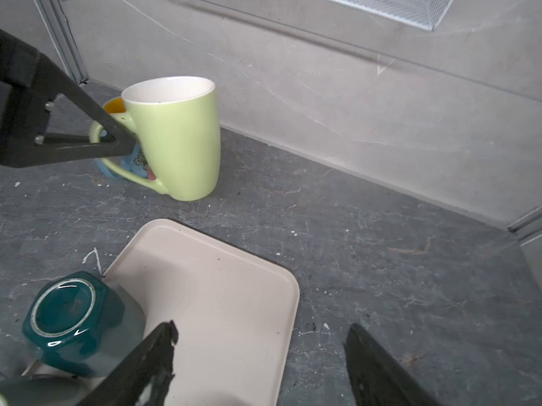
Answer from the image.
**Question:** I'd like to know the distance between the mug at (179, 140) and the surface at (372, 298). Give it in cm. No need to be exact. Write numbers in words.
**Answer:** thirty-six centimetres

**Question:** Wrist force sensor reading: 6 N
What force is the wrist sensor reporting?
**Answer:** The wrist force sensor reads 6 N.

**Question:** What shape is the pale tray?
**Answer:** Rectangular with rounded corners

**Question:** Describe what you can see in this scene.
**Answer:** A light green mug stands on a dark, scuffed surface, with a black gripper-like part next to its handle and a colorful item partly hidden behind it. In front is a pale tray with a dark teal piece of drinkware lying at its left side. A grey wall runs along the back, and two dark gripper fingers show at the bottom edge.

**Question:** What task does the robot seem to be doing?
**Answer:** Moving mugs onto a tray

